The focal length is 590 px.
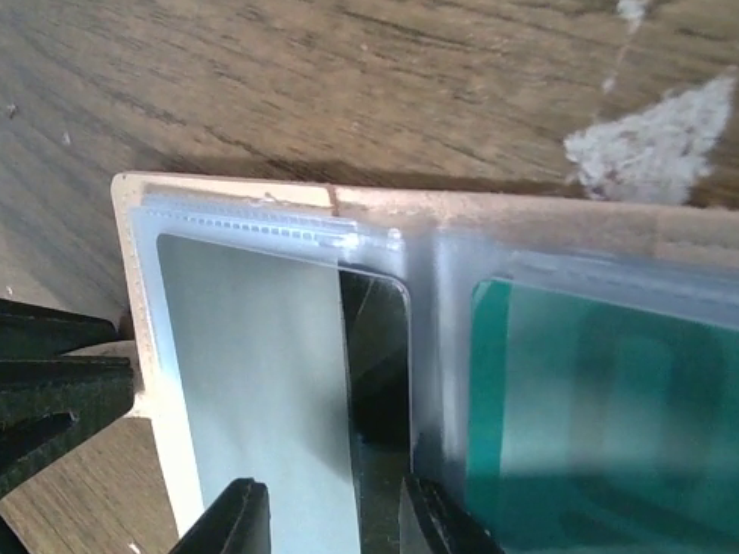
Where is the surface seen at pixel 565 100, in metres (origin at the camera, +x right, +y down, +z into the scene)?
(0.022, -0.020, 0.070)

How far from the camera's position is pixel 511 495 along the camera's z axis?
0.264ft

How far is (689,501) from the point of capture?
6.7cm

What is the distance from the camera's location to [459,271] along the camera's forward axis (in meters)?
0.08

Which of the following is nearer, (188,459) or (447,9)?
(447,9)

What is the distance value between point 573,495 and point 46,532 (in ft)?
0.79

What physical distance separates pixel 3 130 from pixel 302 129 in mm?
106

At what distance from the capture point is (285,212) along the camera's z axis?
9.5 centimetres

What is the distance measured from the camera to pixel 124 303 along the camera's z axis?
0.14 metres

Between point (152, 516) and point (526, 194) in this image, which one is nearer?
point (526, 194)

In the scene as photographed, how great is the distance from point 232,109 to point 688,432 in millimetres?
81

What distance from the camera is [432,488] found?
0.284ft

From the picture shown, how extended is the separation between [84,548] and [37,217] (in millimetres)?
133

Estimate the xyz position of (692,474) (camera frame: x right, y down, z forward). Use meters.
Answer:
(0.035, 0.022, 0.066)

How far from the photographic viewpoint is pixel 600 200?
70 mm

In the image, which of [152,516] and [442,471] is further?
[152,516]

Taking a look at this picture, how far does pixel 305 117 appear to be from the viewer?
0.302ft

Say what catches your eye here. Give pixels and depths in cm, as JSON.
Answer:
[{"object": "teal card", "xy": [600, 421], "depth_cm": 7.1}, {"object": "dark strip", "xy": [373, 368], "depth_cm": 9.1}]
